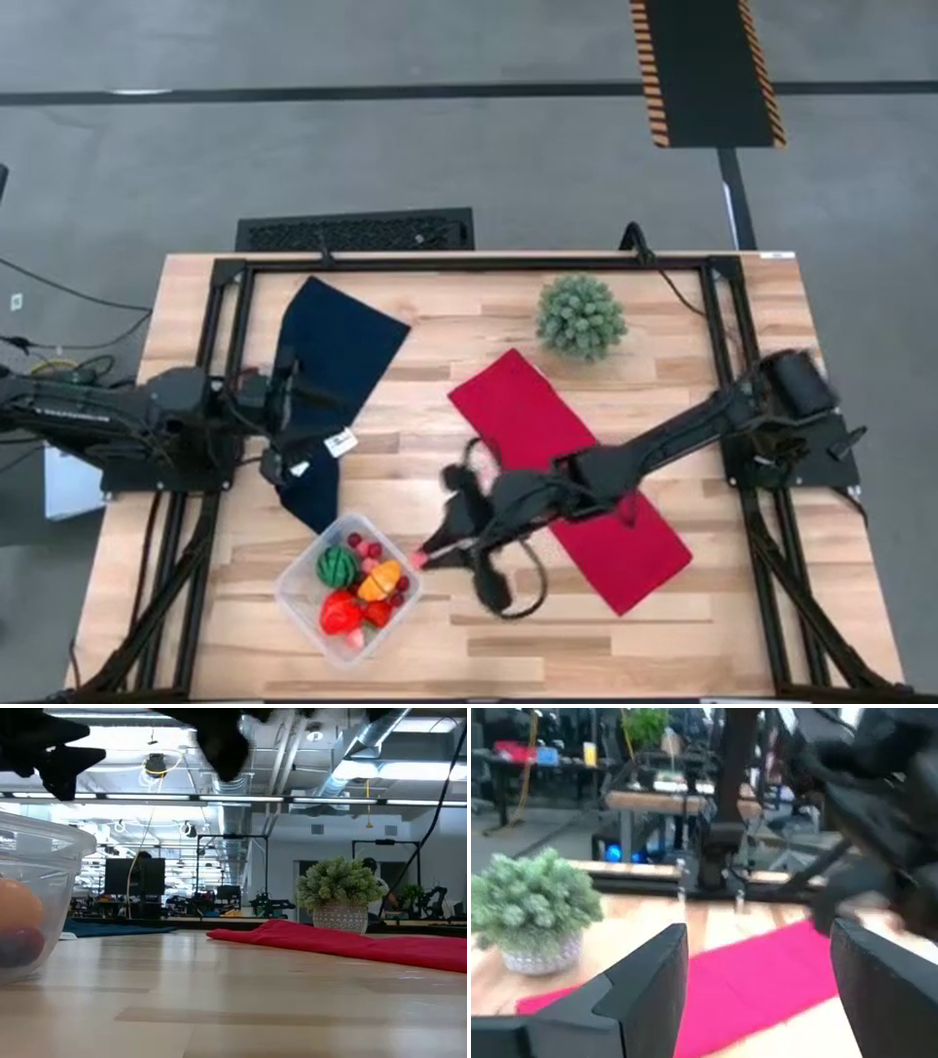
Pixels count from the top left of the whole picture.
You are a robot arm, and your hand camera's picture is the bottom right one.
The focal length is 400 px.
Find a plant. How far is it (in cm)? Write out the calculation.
Location: (528, 901)
Edges: (479, 871), (581, 945)
Apparent size = √((581 - 479)² + (945 - 871)²) = 126 px
Actual size ≈ 14.0 cm
Distance from the camera = focal length × actual size / apparent size = 400 × 14.0 / 126 = 44.4 cm
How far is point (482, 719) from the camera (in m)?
4.146
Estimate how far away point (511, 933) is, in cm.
42.1
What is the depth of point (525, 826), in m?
4.217
